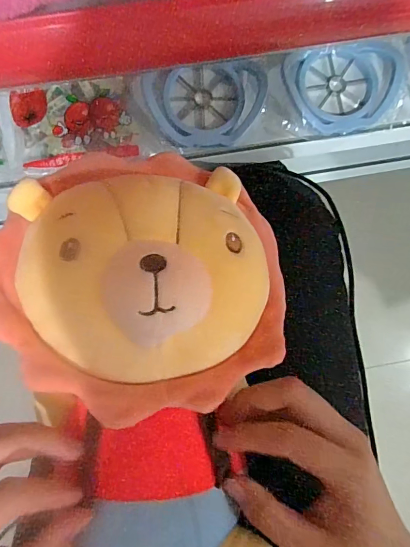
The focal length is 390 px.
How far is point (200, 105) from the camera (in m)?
0.54
